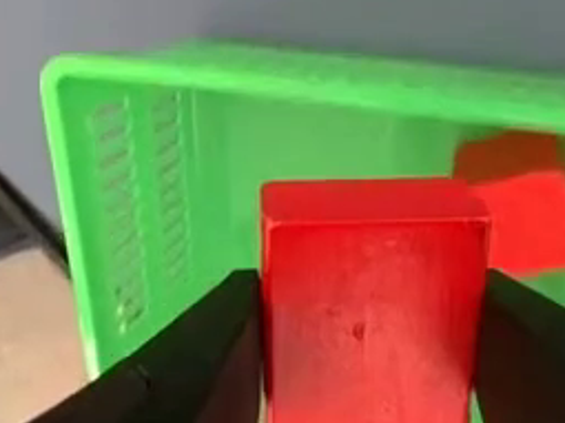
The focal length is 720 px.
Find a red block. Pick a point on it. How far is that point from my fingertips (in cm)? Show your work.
Where the fingertips would meet: pixel (362, 296), depth ≈ 10.9 cm
Red block: pixel (371, 244), depth ≈ 8.9 cm
Forward = object depth - fingertip depth = 8.9 - 10.9 = -2.0 cm
Right of the fingertips ≈ -0.1 cm
Down from the fingertips ≈ -1.0 cm
Total distance = √(forward² + right² + down²) = √((-2.0)² + (-0.1)² + (-1.0)²) = 2.2 cm
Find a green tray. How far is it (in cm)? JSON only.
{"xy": [189, 122], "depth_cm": 20.4}
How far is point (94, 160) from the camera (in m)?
0.177
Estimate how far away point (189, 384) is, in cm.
6.8
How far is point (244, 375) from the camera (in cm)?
8.5
